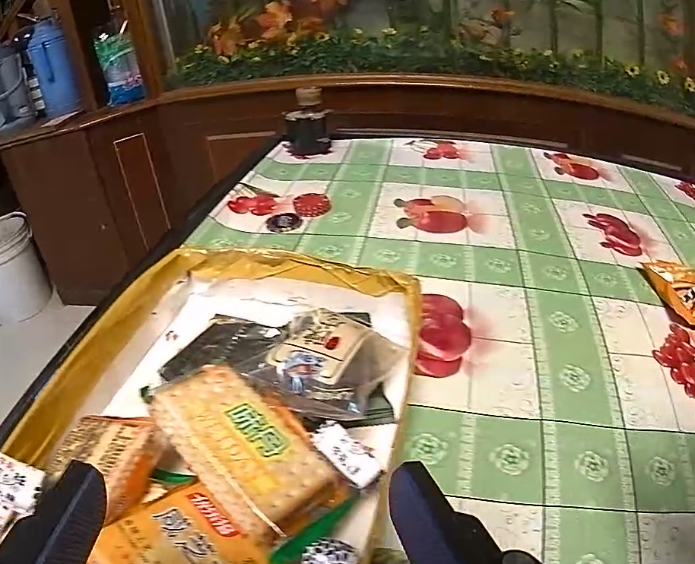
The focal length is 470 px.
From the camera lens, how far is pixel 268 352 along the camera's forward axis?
0.245 m

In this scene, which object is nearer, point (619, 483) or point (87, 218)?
point (619, 483)

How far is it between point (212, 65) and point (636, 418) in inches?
55.22

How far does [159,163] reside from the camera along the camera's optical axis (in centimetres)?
140.7

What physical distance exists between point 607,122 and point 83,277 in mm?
1839

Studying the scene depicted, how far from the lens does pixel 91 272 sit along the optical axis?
1.532 m

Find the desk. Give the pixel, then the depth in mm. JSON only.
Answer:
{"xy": [536, 318], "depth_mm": 334}

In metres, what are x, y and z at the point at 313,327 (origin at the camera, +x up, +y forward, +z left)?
(-0.025, 0.251, 0.018)

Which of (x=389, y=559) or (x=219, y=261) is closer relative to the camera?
(x=389, y=559)

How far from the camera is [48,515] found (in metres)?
0.069

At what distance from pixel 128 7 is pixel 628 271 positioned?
1.424 m

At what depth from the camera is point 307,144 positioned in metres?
0.630

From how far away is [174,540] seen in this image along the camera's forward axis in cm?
15.7

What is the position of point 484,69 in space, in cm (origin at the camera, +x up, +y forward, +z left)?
(60.3, 120.3, -41.3)

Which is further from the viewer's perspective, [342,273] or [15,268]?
[15,268]

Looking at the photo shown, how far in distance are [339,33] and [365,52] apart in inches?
3.59

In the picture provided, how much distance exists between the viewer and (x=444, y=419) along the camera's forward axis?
26.0 cm

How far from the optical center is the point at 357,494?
19.4cm
